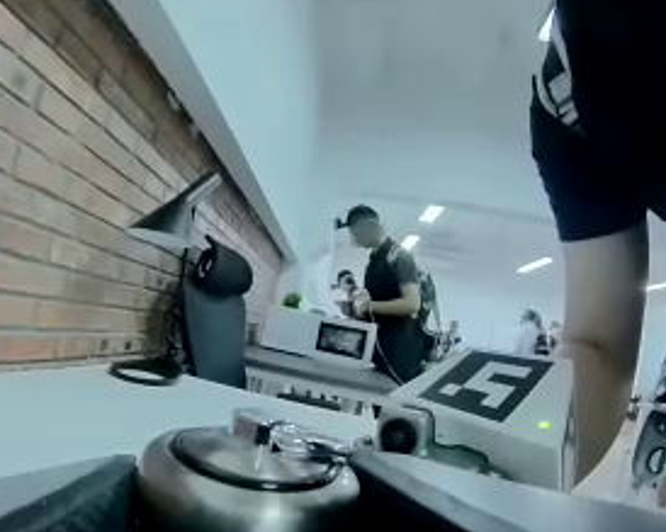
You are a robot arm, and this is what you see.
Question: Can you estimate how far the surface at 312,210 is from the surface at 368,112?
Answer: Somewhere around 0.94 meters.

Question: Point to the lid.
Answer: 246,523

